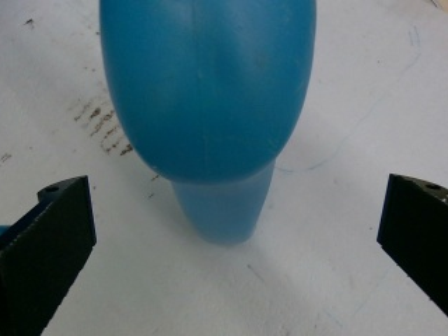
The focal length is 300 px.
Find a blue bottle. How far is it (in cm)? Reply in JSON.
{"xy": [207, 59], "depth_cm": 5.6}
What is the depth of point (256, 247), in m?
0.200
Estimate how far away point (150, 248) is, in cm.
20.6
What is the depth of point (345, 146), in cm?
21.8
